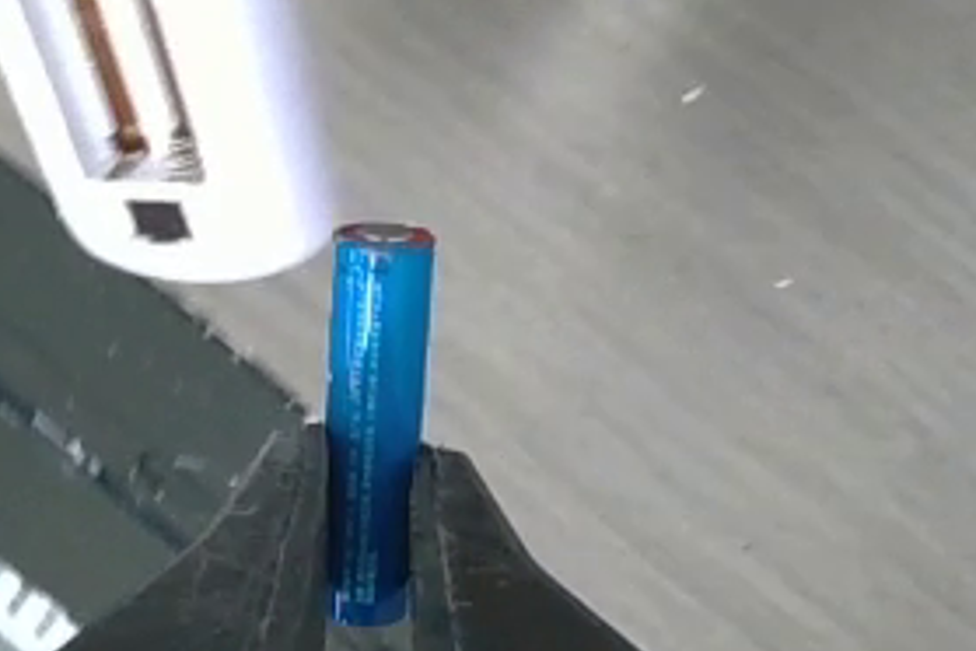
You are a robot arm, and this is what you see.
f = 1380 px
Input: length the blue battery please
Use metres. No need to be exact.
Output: 0.04
